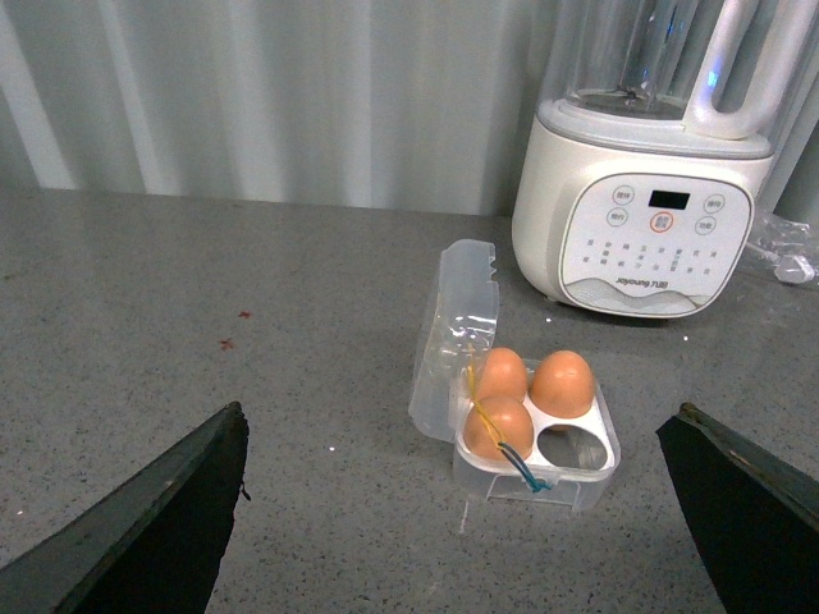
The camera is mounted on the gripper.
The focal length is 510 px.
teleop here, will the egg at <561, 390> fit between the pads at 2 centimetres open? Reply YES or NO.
NO
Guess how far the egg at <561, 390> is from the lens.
About 32.1 centimetres from the camera.
